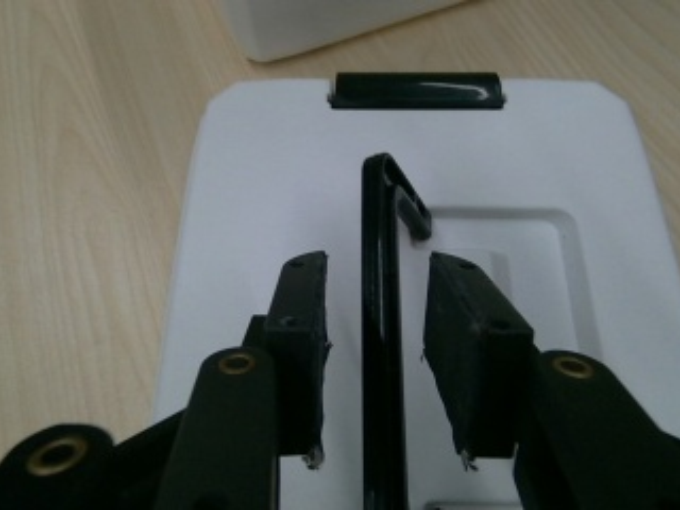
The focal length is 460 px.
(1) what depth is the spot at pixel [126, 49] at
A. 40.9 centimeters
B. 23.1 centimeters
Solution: B
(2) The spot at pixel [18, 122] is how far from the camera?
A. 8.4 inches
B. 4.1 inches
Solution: A
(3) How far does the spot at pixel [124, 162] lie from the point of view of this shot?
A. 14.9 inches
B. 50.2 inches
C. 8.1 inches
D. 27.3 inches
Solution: C
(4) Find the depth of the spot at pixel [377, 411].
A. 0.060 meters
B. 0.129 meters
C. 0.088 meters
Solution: C
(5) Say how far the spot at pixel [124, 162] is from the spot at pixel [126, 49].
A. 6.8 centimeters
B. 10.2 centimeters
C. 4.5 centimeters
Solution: A
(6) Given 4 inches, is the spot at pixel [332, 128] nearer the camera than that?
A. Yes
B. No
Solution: B
